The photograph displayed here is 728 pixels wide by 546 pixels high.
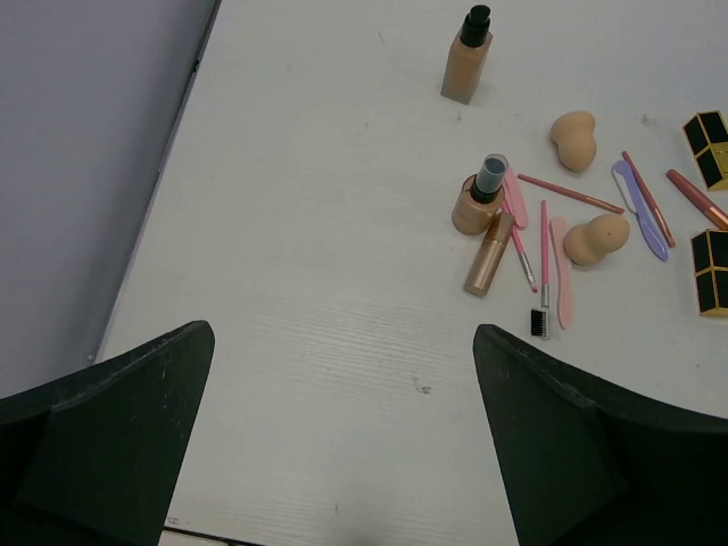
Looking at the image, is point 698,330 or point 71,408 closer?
point 71,408

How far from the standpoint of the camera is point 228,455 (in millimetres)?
362

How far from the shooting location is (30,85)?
32.7 centimetres

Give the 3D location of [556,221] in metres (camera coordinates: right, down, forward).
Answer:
(0.185, -0.056, 0.414)

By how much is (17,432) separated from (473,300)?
0.363m

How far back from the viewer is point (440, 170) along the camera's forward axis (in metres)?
0.435

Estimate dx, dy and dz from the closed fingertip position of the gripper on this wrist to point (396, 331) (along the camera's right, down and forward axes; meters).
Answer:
(0.038, 0.027, 0.239)

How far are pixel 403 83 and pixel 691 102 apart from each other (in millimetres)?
295

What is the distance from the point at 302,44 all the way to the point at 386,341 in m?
0.341

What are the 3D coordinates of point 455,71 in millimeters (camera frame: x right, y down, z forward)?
(92, -200, 421)

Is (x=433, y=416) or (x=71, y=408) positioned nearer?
(x=71, y=408)

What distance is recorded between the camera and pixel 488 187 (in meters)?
0.340

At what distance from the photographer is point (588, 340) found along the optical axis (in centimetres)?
38.1

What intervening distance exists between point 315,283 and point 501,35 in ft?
1.126

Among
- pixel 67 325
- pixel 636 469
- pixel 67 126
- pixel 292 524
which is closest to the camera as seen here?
pixel 636 469

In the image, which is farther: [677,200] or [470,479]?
[677,200]

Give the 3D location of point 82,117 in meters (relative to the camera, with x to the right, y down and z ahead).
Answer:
(-0.241, -0.142, 0.383)

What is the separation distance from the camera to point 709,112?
445 millimetres

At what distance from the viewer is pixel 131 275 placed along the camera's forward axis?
1.348ft

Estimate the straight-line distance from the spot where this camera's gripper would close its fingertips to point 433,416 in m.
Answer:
0.246

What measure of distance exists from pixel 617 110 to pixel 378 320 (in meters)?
0.328

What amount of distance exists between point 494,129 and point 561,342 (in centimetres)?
22.0

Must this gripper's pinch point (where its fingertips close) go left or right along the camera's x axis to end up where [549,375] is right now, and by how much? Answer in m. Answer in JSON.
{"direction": "right", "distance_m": 0.047}

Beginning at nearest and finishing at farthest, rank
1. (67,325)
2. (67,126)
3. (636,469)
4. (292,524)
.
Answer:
1. (636,469)
2. (292,524)
3. (67,126)
4. (67,325)

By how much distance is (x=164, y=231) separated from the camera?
42.4 centimetres

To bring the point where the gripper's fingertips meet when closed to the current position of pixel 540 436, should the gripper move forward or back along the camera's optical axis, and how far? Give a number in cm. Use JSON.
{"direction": "back", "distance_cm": 5.4}

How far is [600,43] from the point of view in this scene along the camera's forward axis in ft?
1.560
